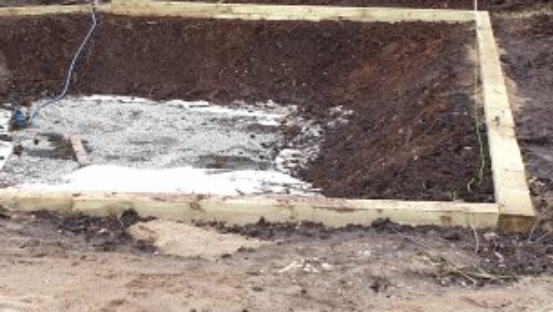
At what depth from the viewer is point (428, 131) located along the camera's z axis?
802cm

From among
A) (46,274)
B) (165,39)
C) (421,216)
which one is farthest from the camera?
(165,39)

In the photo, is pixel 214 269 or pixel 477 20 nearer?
pixel 214 269

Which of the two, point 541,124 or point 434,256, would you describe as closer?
point 434,256

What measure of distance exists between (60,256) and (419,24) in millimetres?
9014

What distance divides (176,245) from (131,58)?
27.9ft

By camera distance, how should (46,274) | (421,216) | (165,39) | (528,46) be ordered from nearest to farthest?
(46,274)
(421,216)
(528,46)
(165,39)

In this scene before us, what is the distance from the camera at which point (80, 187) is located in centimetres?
732

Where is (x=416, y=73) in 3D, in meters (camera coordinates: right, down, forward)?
(1.65, -1.00, 10.67)

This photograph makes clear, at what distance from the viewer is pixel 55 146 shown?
9697mm

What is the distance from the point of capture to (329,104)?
11.6 m

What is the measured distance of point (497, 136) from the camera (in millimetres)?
7044

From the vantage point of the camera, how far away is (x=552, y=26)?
12202mm

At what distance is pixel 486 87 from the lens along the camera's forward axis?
849 cm

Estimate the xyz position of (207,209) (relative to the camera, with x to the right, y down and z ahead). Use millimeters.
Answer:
(-441, 340, 5504)

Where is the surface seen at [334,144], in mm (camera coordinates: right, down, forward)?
(623, -134, 9735)

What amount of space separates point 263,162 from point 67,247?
15.0ft

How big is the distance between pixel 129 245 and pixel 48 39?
893 centimetres

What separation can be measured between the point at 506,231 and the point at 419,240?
2.05 ft

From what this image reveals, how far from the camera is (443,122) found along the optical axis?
803 centimetres

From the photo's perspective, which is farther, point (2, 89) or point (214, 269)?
point (2, 89)

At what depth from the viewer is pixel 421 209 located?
219 inches

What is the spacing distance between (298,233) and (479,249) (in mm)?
1036
